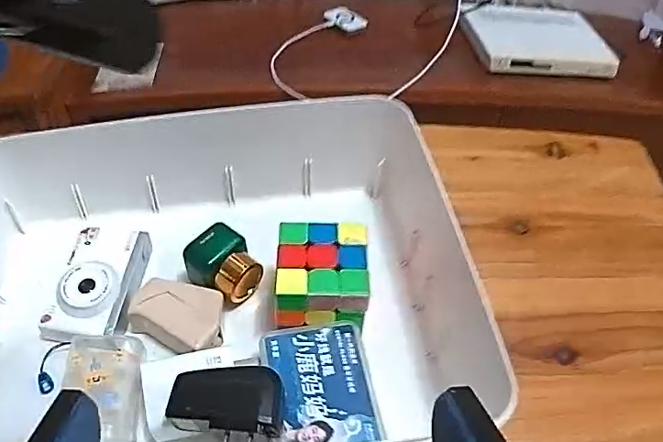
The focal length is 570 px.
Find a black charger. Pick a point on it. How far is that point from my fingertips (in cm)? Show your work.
Where the fingertips would meet: pixel (273, 403), depth ≈ 12.9 cm
Black charger: pixel (225, 396), depth ≈ 27.8 cm
Forward = object depth - fingertip depth = 27.8 - 12.9 = 14.9 cm
Right of the fingertips ≈ -2.3 cm
Down from the fingertips ≈ 3.8 cm
Total distance = sqrt(forward^2 + right^2 + down^2) = sqrt(14.9^2 + (-2.3)^2 + 3.8^2) = 15.5 cm
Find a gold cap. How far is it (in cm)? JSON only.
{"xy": [240, 278], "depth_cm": 35.9}
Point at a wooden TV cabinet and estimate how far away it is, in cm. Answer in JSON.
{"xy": [443, 77], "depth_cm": 103.1}
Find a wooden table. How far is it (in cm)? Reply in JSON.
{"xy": [580, 333], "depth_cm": 34.9}
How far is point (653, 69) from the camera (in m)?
1.07
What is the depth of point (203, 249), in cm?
36.0
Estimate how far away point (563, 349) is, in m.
0.34
